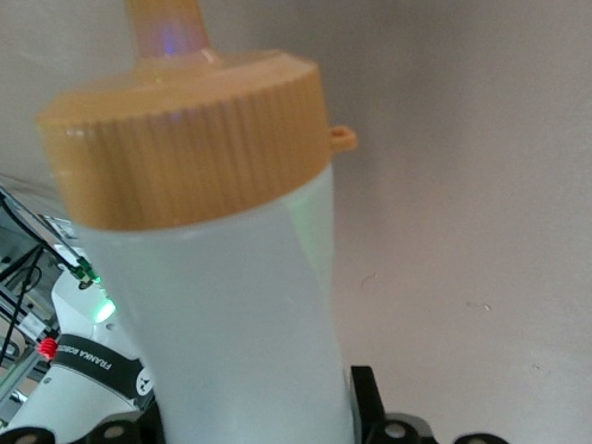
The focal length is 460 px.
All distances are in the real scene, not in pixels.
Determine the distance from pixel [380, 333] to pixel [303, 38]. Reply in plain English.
337 millimeters or so.

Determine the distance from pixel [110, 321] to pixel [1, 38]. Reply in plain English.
Approximately 309 millimeters.

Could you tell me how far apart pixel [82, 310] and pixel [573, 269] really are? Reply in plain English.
Close to 511 millimeters.

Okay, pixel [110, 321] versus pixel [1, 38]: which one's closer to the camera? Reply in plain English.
Should be pixel [1, 38].

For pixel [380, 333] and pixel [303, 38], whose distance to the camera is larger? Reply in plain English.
That's pixel [380, 333].

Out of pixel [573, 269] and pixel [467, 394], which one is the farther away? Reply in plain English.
Pixel [467, 394] is more distant.

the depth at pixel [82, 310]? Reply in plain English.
Its depth is about 551 millimeters.

